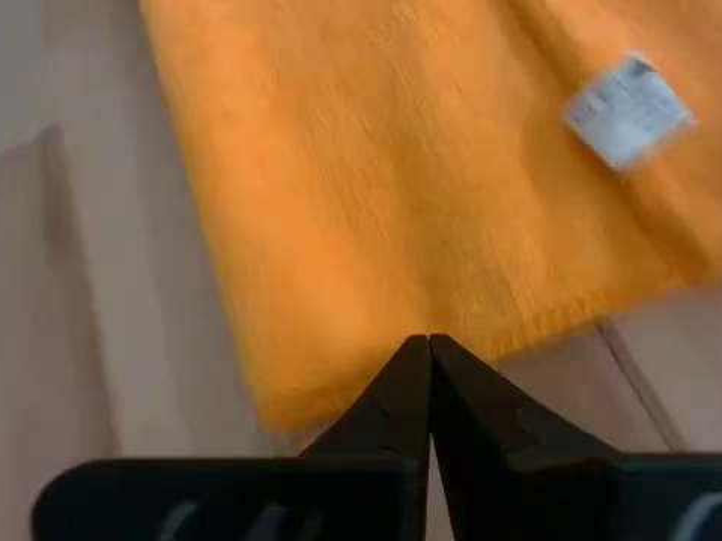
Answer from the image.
Input: Work out how far pixel 488,77 is from the camera's viewpoint. In centimeters, please. Answer in a sentence.
Output: I'd estimate 12.7 centimetres.
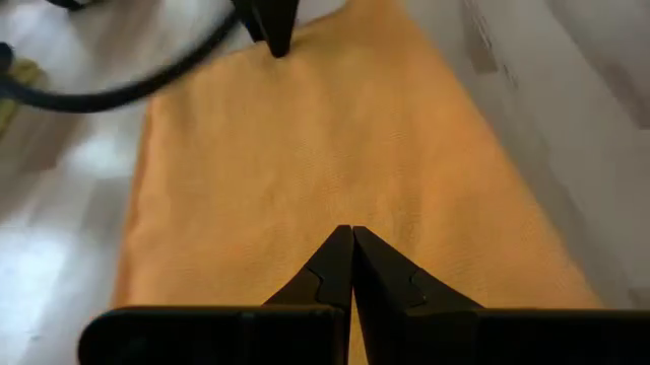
Input: Work out how far pixel 330,167 is from the camera's viewpoint. In centimeters, please. Answer in a sentence.
Output: I'd estimate 18.2 centimetres.
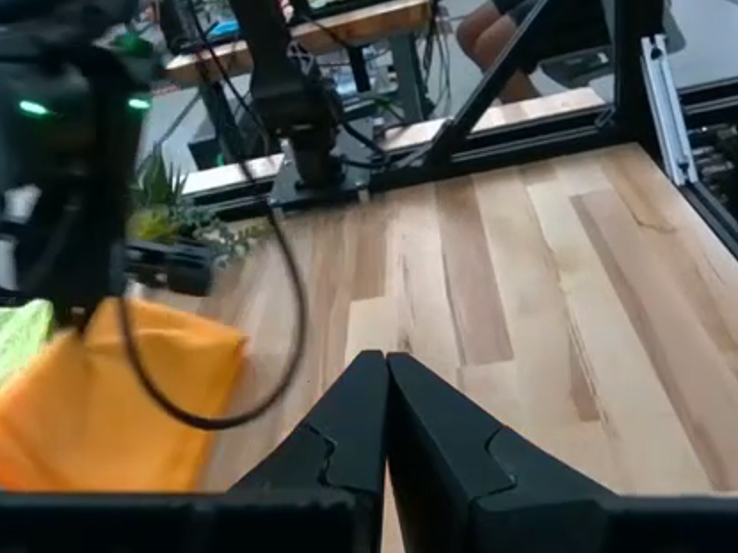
Input: Work out how far pixel 463,232 is from the camera's viewpoint. In centimeters, please. Answer in a sentence.
Output: I'd estimate 60.8 centimetres.
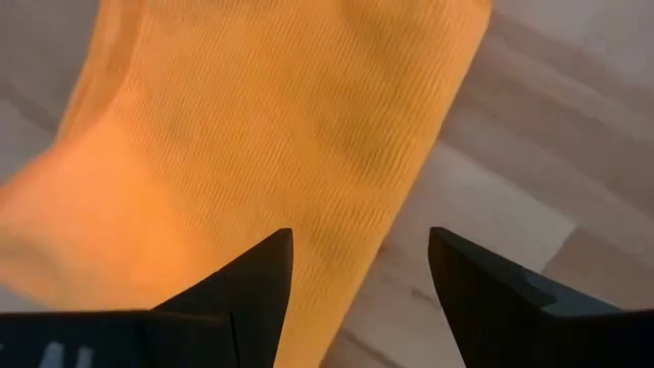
Input: Work out how far pixel 582,135 is from the camera's viewpoint. In centimeters, please. Answer in a sentence.
Output: I'd estimate 12.0 centimetres.
